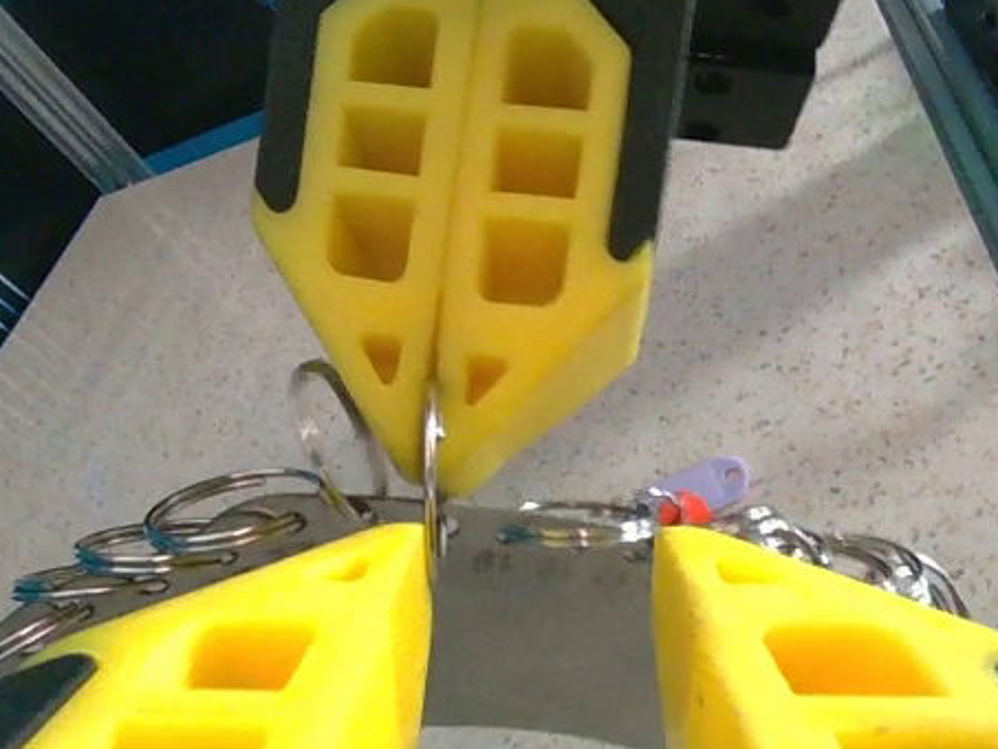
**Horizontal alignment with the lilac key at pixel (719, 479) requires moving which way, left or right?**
right

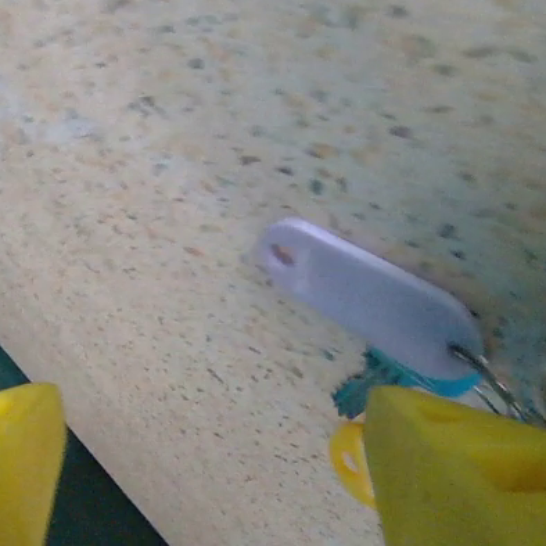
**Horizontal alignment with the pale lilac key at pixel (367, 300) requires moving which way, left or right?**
right

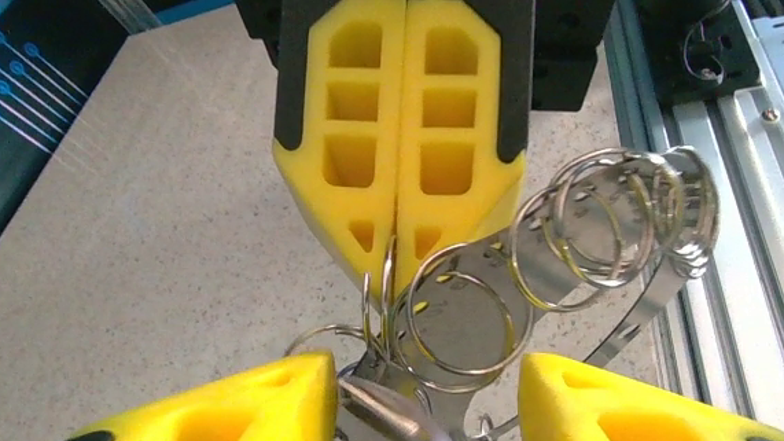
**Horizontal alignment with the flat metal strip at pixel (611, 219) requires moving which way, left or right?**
right

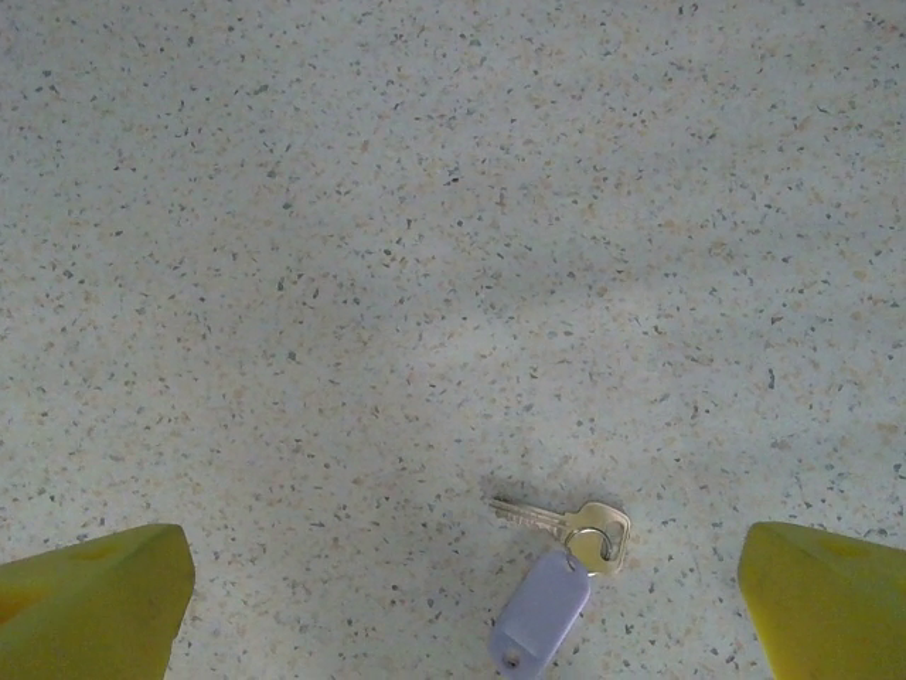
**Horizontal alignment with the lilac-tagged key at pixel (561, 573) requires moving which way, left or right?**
right

